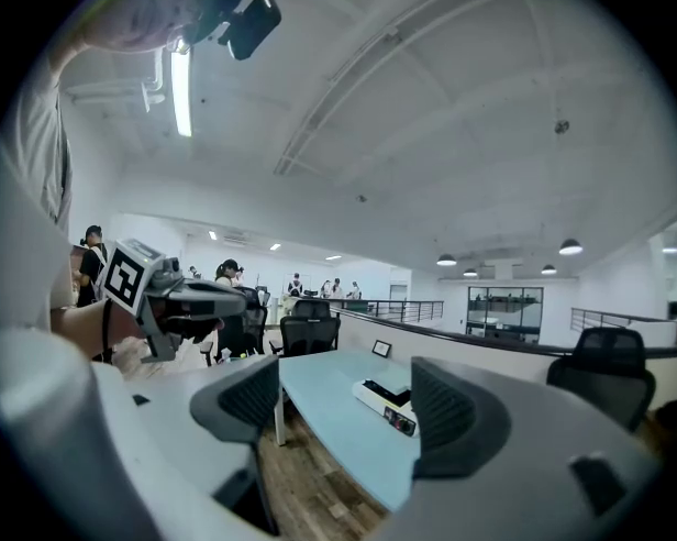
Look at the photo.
dist the spot at <457, 219> to the stove seen at <388, 403>: 4.91 meters
real distance the spot at <439, 174> to the spot at <245, 227>: 3.83 meters
nearer of the spot at <433, 164> and the spot at <408, 359>: the spot at <408, 359>
measured depth of the spot at <310, 360>: 1.08 meters
the spot at <309, 264> depth (from camera): 6.19 meters
camera-to-stove seen at <388, 403> distance: 0.53 meters
the spot at <457, 219> z-depth: 3.85 meters
camera depth of the spot at <245, 227>: 2.80 meters
